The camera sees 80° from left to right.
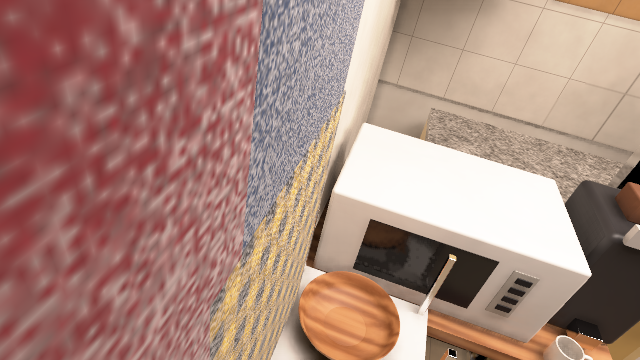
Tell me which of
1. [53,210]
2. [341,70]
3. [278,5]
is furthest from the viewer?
[341,70]

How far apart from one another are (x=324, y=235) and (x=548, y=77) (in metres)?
1.448

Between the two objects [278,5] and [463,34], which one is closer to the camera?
[278,5]

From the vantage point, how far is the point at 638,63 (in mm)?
1649

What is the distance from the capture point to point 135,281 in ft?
0.474

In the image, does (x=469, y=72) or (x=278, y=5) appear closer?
(x=278, y=5)

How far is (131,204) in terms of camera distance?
0.126 metres

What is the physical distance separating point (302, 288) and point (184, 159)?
0.876 meters

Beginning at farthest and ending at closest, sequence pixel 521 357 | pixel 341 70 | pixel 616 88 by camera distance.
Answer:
pixel 616 88, pixel 521 357, pixel 341 70

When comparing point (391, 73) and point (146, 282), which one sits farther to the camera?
point (391, 73)

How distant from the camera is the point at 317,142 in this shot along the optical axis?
17.90 inches

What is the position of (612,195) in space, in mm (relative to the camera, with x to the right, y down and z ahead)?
(792, 42, 1027)

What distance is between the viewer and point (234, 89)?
0.177 metres

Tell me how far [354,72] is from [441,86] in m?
1.143

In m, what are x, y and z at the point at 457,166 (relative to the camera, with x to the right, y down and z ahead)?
(0.406, -0.040, 1.119)

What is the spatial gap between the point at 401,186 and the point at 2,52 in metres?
0.956

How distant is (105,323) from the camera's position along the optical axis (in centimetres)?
13.4

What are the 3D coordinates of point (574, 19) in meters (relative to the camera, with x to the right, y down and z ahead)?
(1.093, -0.689, 1.627)

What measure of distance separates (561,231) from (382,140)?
0.529 metres

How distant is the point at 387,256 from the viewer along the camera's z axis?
3.249 feet

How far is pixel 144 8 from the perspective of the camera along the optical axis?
10.3 cm

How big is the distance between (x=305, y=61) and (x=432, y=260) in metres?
0.786

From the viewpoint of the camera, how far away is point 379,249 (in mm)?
985
